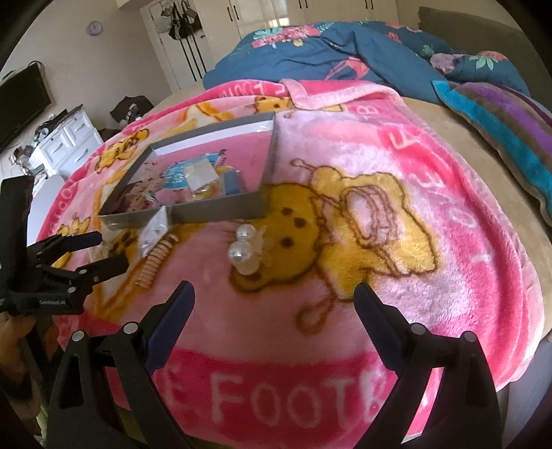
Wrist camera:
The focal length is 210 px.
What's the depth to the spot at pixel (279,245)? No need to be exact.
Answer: 208 millimetres
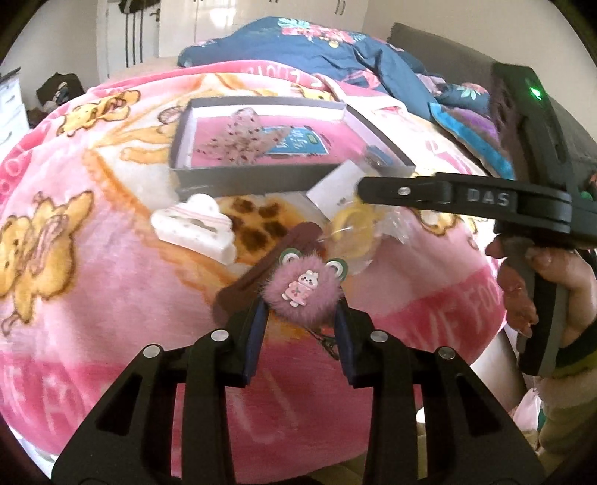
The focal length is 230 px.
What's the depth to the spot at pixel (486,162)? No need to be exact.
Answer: 490 millimetres
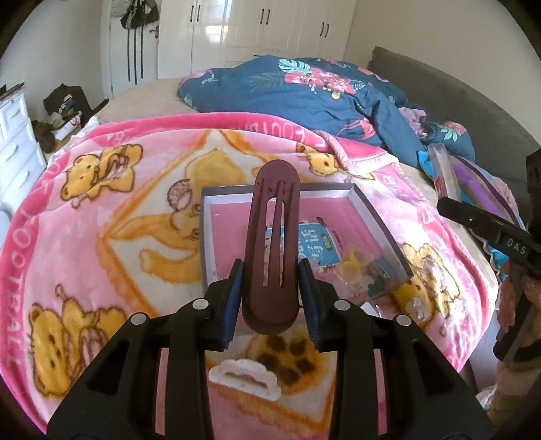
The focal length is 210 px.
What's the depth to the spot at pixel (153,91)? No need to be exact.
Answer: 871 millimetres
